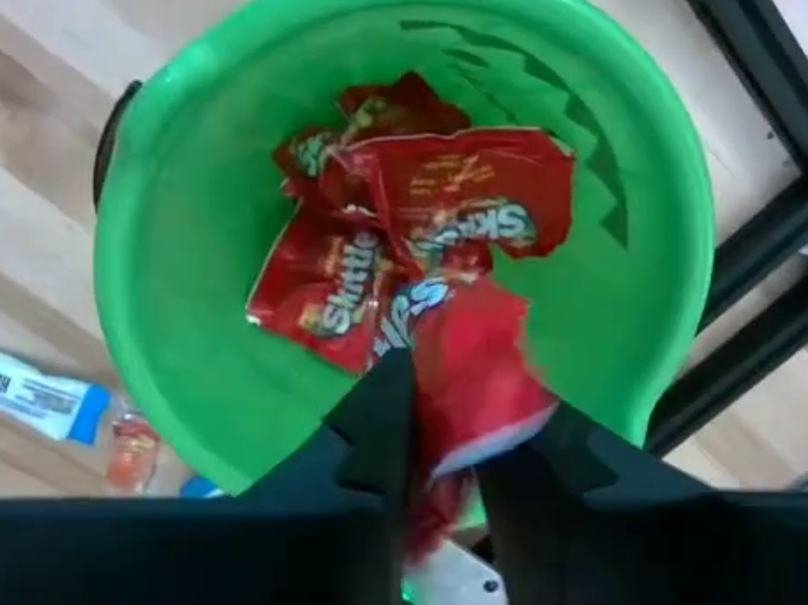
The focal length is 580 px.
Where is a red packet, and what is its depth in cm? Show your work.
Position in the image: (327, 276)
Endpoints: (302, 342), (357, 226)
Size in pixels = √((357 - 302)² + (342 - 226)²) = 128 px
True size ≈ 5.3 cm
Distance = focal length · true size / size in pixels = 580 · 5.3 / 128 = 24.0 cm
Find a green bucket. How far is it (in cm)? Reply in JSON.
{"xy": [519, 52], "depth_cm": 16.3}
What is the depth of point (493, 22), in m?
0.144
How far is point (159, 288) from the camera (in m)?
0.162
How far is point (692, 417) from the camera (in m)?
0.328
